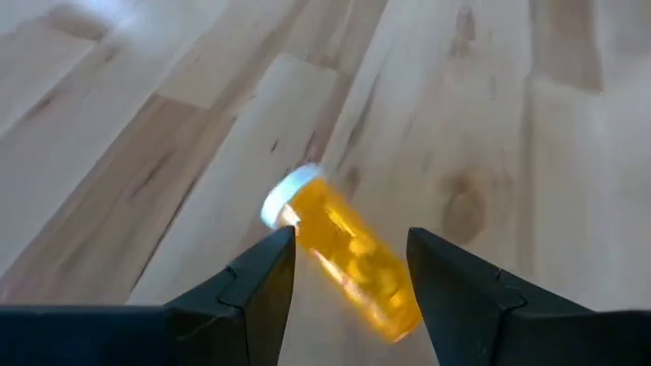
is the orange bottle at (351, 259) more distant from the lens than the surface at (140, 122)
Reply YES or NO.
NO
Which one's nearer, the surface at (485, 287) or the surface at (416, 65)?
surface at (485, 287)
Now find how far the orange bottle at (351, 259) is from the surface at (416, 65). (Unit: mm) Leave out the unit.
122
What distance separates the surface at (166, 215) from the camera, in mm? Leave out the unit.
131
Determine whether the surface at (243, 147) is positioned at a distance of less than 70mm from the camera. Reply YES or NO.
NO
